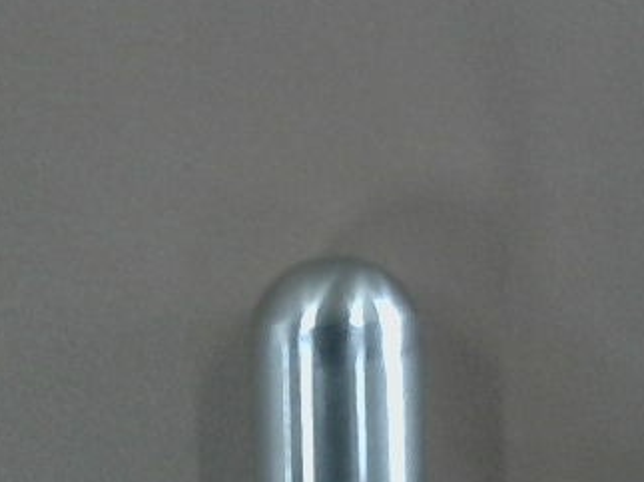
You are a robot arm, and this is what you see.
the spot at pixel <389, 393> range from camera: 5.5 inches.
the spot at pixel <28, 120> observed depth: 5.8 inches.
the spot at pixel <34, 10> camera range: 5.7 inches.
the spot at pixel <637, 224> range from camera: 5.6 inches.
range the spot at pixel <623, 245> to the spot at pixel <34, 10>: 3.8 inches.
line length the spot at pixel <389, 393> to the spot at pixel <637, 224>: 1.9 inches.
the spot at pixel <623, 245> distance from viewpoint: 5.6 inches.
